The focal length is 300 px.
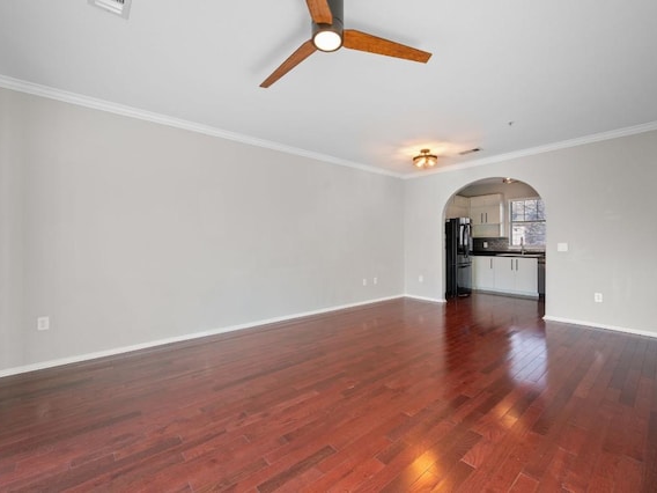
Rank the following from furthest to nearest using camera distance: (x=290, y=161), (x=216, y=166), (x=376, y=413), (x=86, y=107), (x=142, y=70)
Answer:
(x=290, y=161)
(x=216, y=166)
(x=86, y=107)
(x=142, y=70)
(x=376, y=413)

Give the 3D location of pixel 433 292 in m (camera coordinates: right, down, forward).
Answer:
(2.16, 0.93, 6.20)

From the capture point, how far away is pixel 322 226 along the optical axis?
205 inches

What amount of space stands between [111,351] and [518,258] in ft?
23.9

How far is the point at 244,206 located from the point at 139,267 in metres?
1.48

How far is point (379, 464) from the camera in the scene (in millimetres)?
1672

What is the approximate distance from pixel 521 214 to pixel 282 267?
6.21m

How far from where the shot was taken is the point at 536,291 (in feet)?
20.8

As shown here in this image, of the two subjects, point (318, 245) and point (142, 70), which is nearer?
point (142, 70)

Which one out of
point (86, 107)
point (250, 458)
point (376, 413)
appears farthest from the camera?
point (86, 107)

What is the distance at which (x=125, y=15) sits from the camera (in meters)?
2.04

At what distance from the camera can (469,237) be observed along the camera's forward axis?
7040mm

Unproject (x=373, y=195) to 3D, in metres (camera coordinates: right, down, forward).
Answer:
(0.90, -1.04, 6.08)

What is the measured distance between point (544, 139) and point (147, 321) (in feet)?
18.8

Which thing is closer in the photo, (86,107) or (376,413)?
(376,413)

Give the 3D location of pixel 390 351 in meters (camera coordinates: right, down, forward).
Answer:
(0.69, 1.16, 3.37)

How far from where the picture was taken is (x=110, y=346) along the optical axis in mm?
3318

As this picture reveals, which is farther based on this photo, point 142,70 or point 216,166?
point 216,166

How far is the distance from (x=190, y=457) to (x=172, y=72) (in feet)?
9.66

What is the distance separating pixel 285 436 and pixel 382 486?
685mm

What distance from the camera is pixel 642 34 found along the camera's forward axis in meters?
2.09

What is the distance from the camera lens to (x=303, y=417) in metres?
2.15

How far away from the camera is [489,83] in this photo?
2.79 metres
